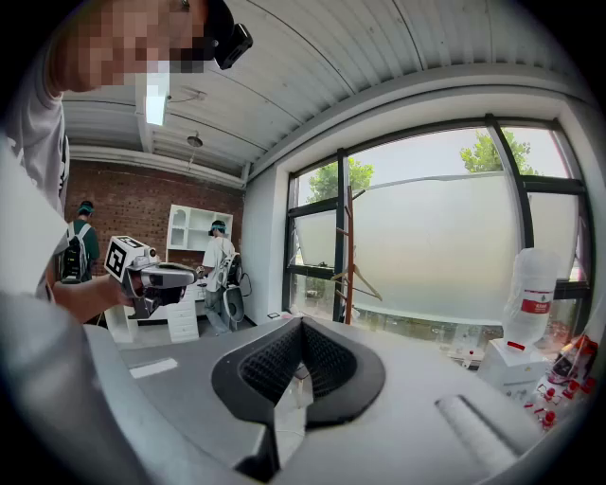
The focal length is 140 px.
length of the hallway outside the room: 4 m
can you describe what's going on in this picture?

it's a fisheye view of a room with a brick wall, a white shelf and a big frosted window. someone with a pixelated face is leaning in on the left holding a gripper-like device, and two people wearing backpacks are standing further back. a large clear water jug and some red-capped bottles are over on the right.

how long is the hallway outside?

the hallway outside is 4 m long.

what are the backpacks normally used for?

carrying things on your back

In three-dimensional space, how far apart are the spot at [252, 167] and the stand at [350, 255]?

2.50 meters

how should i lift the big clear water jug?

with both hands, keeping it steady

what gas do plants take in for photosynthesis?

carbon dioxide

